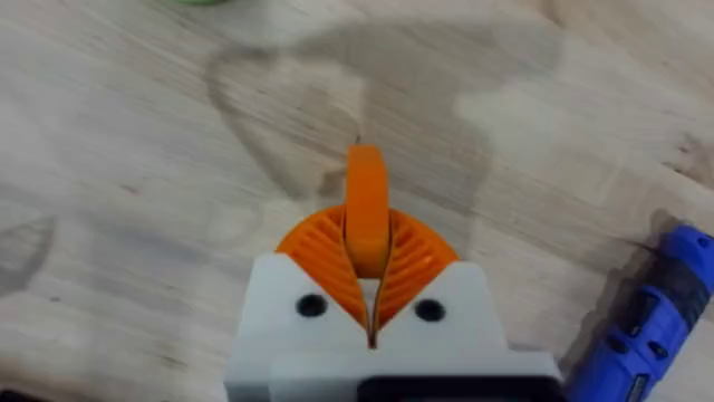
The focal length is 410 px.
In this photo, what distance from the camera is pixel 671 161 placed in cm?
29.7

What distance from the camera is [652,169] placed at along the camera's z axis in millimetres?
298

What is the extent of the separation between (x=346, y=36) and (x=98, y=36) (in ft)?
0.487

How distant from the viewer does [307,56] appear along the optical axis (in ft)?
0.841

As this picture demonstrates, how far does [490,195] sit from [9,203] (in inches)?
13.02

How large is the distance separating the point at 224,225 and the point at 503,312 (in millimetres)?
226

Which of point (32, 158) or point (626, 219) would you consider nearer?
point (32, 158)

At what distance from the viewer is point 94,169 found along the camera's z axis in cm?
27.0

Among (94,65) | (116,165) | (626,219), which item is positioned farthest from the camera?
(626,219)

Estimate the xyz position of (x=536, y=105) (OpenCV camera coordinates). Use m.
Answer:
(0.118, -0.061, 0.277)

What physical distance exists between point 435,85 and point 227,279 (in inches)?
8.02

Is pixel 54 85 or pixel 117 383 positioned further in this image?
pixel 117 383

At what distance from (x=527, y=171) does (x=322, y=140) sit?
0.147 metres

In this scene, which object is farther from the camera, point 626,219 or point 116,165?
point 626,219

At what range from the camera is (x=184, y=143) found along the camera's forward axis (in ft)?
0.882

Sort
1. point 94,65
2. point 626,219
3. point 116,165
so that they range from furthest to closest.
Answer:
point 626,219, point 116,165, point 94,65

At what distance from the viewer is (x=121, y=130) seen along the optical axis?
26.3cm

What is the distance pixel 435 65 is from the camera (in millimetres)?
264

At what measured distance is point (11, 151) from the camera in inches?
10.35

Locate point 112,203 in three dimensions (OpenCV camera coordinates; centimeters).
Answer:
(-17.1, 0.6, 27.9)

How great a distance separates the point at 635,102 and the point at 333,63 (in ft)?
0.686

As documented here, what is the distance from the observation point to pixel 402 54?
260 millimetres

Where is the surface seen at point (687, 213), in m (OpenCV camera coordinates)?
(0.249, 0.014, 0.311)
